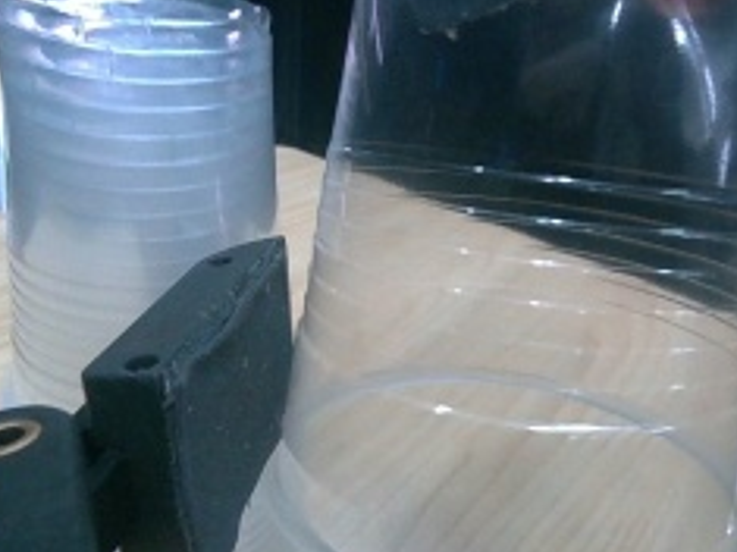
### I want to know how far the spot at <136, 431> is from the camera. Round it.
7 cm

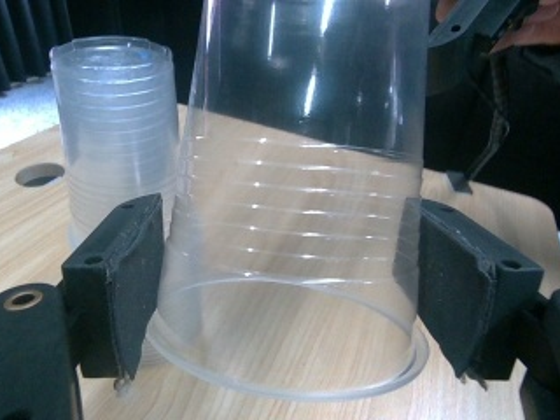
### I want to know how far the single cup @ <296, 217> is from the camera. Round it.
7 cm

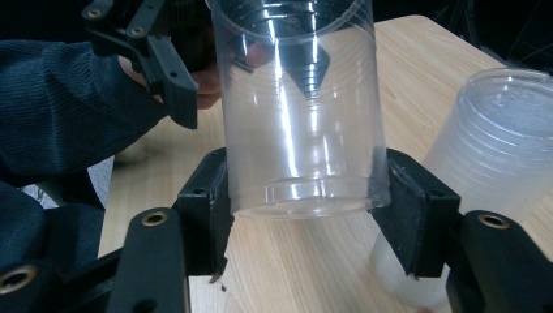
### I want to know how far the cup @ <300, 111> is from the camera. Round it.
7 cm

